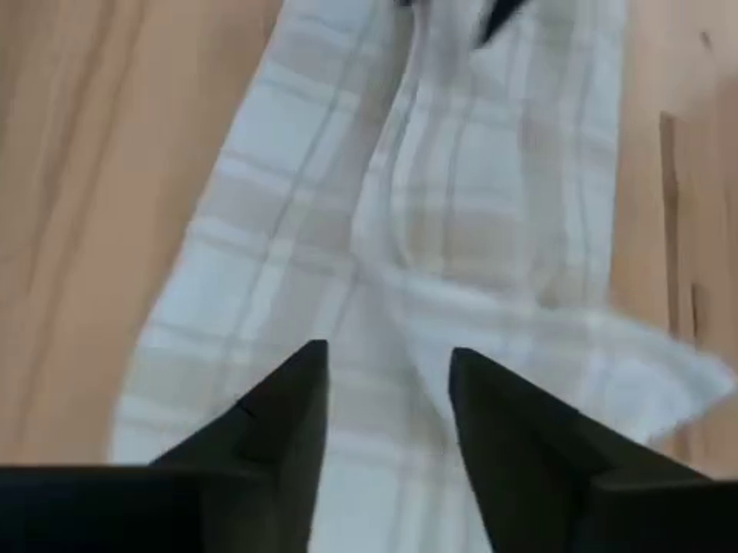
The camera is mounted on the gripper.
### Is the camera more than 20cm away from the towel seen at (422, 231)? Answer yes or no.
Yes.

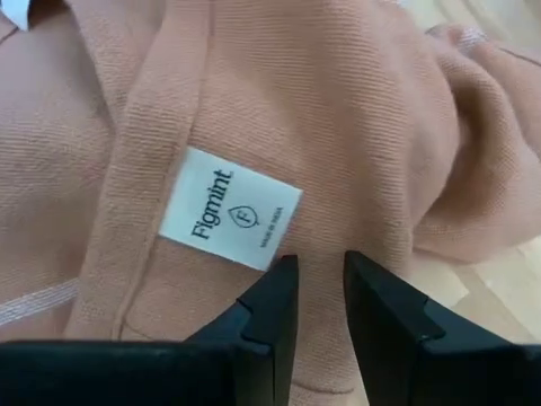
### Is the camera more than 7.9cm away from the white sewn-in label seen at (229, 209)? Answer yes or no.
Yes.

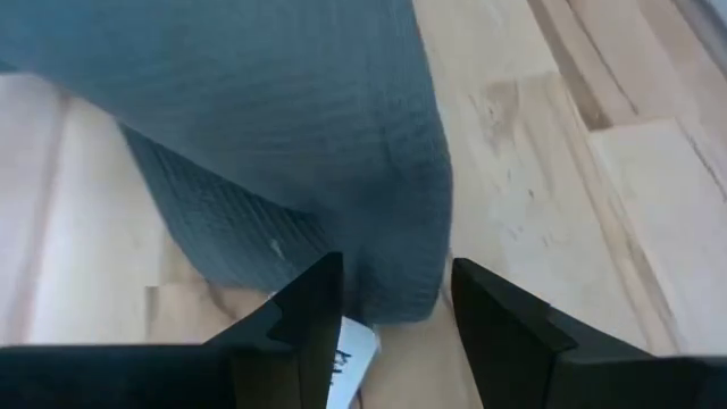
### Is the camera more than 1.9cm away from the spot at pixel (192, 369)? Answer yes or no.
Yes.

